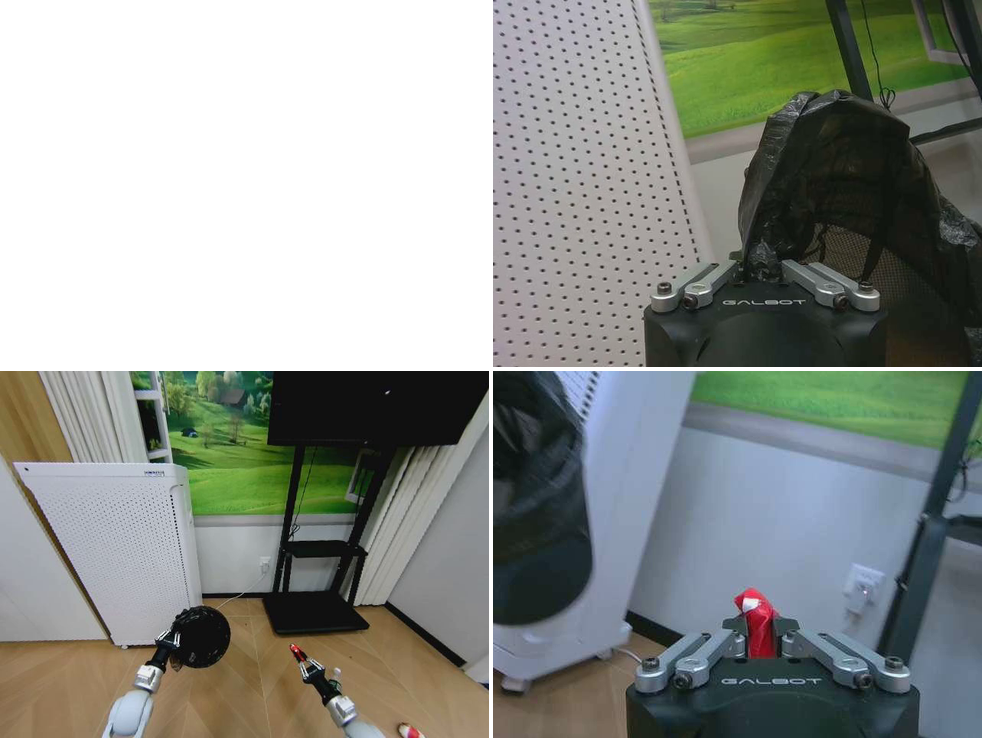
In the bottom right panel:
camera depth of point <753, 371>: 107 cm
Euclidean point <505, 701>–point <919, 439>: 110 cm
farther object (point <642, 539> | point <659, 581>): point <659, 581>
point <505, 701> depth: 70 cm
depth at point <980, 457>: 88 cm
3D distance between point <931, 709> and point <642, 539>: 83 cm
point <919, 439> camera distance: 92 cm
